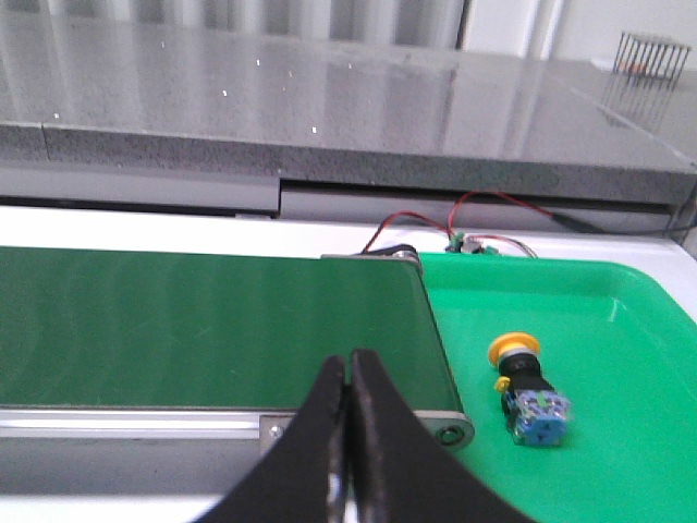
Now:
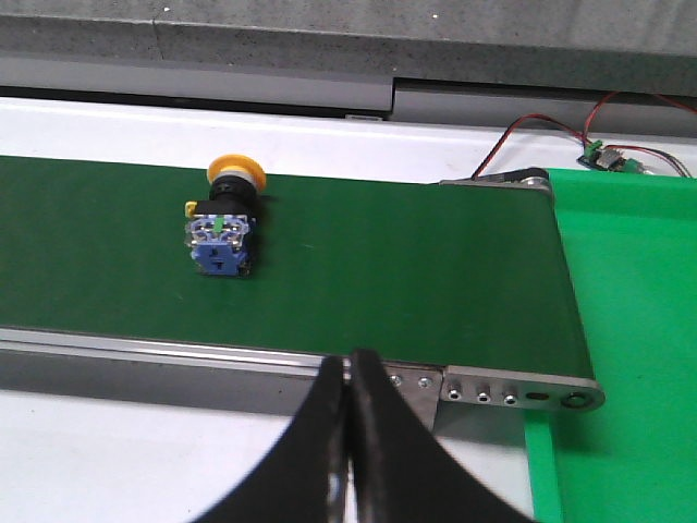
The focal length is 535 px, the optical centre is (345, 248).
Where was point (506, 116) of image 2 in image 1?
[382, 214]
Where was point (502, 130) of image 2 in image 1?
[378, 225]
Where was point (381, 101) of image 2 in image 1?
[269, 202]
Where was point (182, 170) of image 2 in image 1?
[59, 251]
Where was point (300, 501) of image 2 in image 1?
on the gripper
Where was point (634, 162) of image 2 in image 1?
[492, 249]
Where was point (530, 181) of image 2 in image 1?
[401, 254]
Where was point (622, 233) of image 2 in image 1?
[487, 307]
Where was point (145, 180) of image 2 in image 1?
[17, 260]
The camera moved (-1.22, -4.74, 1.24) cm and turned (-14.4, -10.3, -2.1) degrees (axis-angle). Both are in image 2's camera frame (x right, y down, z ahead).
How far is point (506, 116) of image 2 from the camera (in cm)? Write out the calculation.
Match in image 1: (382, 214)
Lens distortion: small
Corrected for the turn = (382, 214) rotated by (14.4, 10.3, 2.1) degrees = (490, 74)
Disparity in y = 74 - 116 = -42 px
Pixels from centre = 74 - 248 = -174 px
Depth = (focal length · move down - pixels from centre · move ahead) / disparity = (535 · (-4.74) - (-174) · 1.24) / (-42) = (-2535.9 - (-215.76)) / (-42) = -2320.14 / (-42) = 55.2 cm
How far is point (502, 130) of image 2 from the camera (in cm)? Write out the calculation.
Match in image 1: (378, 225)
Lens distortion: small
Corrected for the turn = (378, 225) rotated by (14.4, 10.3, 2.1) degrees = (484, 86)
Disparity in y = 86 - 130 = -44 px
Pixels from centre = 86 - 248 = -162 px
Depth = (focal length · move down - pixels from centre · move ahead) / disparity = (535 · (-4.74) - (-162) · 1.24) / (-44) = (-2535.9 - (-200.88)) / (-44) = -2335.02 / (-44) = 53.1 cm
